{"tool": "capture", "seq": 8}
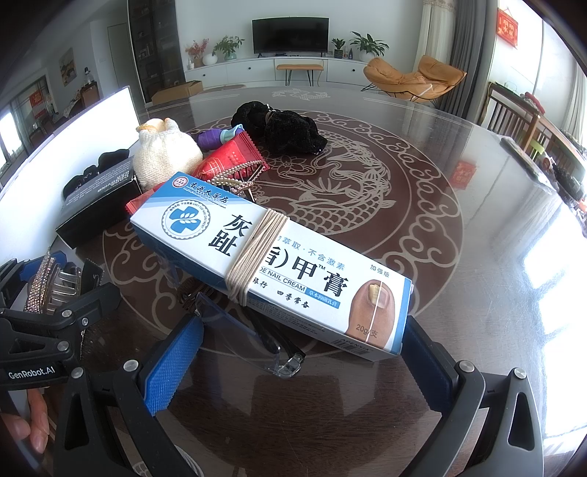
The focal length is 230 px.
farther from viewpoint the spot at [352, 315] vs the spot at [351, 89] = spot at [351, 89]
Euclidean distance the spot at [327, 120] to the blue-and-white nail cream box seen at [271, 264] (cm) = 26.8
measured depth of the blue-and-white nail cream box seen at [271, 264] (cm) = 9.6
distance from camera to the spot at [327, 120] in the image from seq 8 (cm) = 27.7
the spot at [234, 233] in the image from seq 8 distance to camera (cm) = 10.0
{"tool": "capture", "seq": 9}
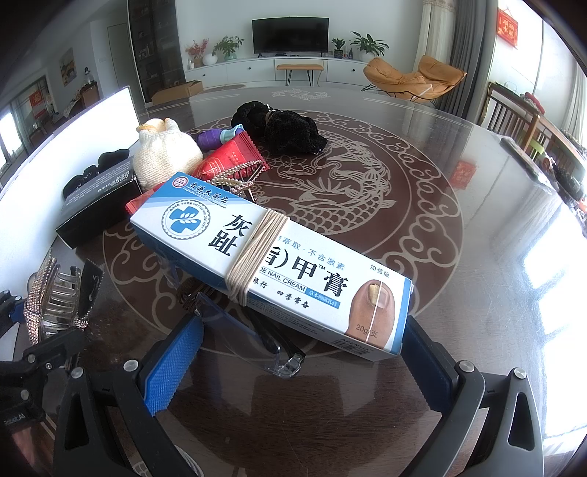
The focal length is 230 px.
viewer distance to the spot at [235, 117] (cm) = 21.0
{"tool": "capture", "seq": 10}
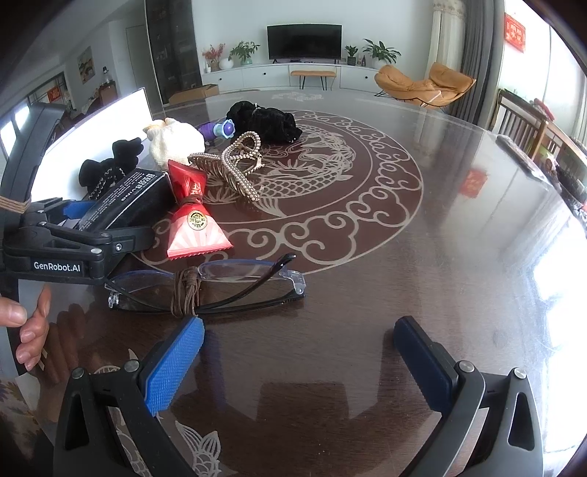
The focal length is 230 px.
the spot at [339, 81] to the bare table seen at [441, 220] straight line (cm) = 272.5
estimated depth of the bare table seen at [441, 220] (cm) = 16.8
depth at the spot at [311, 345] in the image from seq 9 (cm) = 11.1
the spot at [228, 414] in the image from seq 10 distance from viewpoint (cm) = 8.9
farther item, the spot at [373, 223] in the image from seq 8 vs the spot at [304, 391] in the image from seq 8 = spot at [373, 223] in the image from seq 8
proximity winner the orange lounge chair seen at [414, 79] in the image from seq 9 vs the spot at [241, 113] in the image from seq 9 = spot at [241, 113] in the image from seq 9
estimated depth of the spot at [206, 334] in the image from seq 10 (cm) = 11.6
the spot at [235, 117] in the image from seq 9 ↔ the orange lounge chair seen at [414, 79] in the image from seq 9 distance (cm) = 177.4
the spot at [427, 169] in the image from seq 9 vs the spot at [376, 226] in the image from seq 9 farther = spot at [427, 169] in the image from seq 9
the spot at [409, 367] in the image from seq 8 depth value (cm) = 8.7
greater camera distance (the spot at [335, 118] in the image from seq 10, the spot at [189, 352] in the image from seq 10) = spot at [335, 118] in the image from seq 10
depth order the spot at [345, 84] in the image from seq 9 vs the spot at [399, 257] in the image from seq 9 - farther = spot at [345, 84] in the image from seq 9
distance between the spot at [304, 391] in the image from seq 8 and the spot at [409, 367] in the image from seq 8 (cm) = 5.2
